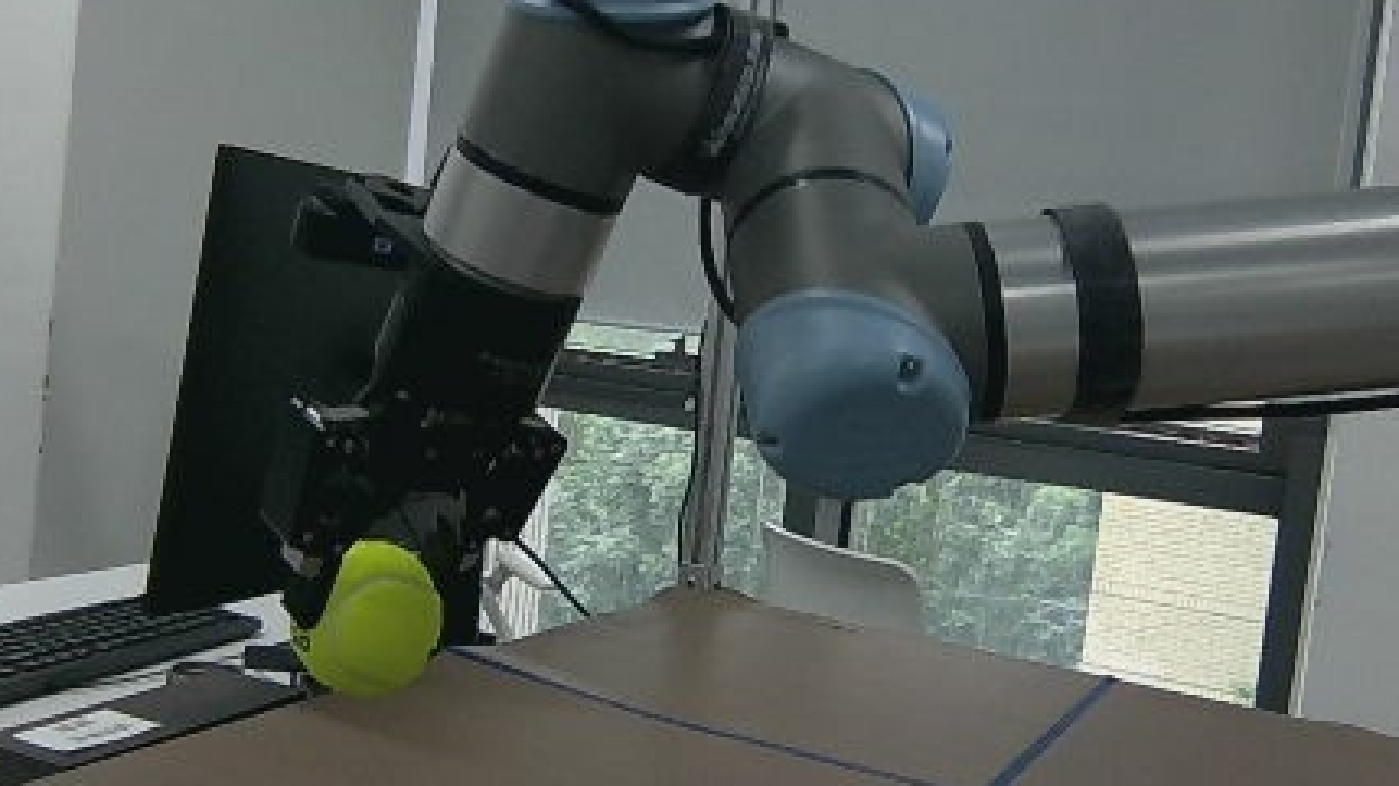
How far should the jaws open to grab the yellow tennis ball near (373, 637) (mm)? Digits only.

50

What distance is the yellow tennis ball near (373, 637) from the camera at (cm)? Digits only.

63.7

